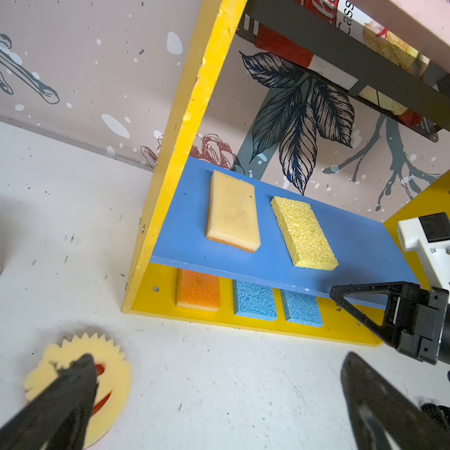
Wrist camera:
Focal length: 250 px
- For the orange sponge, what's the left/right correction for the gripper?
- Left: 1.1 in
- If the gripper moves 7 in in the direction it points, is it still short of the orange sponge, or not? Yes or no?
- Yes
